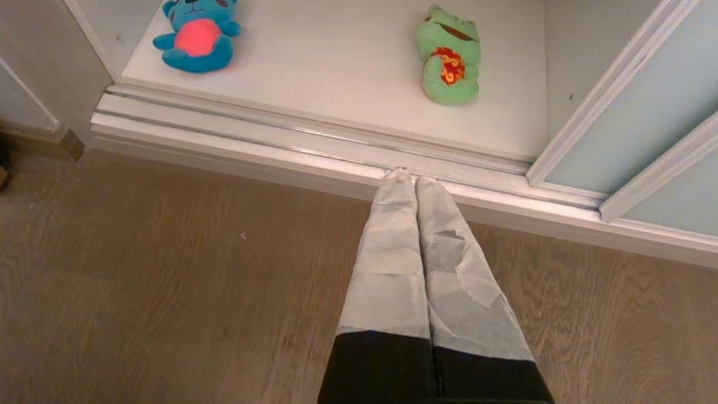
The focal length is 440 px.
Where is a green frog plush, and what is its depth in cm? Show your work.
Position in the image: (446, 33)
Opposite edges: (444, 10), (456, 103)
Apparent size = √((456 - 444)² + (103 - 10)²) = 94 px
Real size ≈ 17.0 cm
Depth = focal length · real size / apparent size = 440 · 17.0 / 94 = 79.6 cm
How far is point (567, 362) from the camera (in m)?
0.72
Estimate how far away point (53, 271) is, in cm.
69.1
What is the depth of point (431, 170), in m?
0.75
